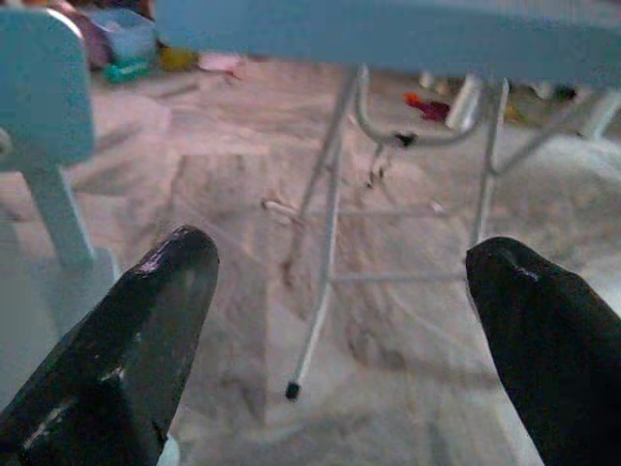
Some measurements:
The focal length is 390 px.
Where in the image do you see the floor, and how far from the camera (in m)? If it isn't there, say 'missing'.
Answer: x=388, y=331, 0.94 m
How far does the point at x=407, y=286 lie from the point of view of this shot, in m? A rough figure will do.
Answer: 1.04 m
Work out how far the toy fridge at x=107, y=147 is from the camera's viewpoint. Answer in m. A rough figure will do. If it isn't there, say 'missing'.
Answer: missing
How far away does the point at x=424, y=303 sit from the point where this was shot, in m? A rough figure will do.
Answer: 1.00 m
